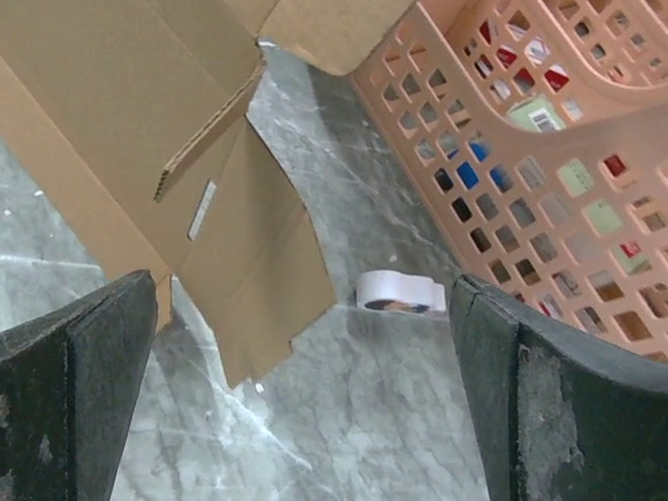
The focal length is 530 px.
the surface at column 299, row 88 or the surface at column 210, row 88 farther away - The surface at column 299, row 88
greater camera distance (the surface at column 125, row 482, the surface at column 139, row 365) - The surface at column 125, row 482
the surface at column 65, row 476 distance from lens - 9.8cm
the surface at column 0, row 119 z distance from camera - 27.5cm
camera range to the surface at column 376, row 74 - 32.8cm
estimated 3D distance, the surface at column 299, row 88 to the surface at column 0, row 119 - 17.4cm
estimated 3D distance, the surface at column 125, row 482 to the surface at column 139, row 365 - 13.8cm
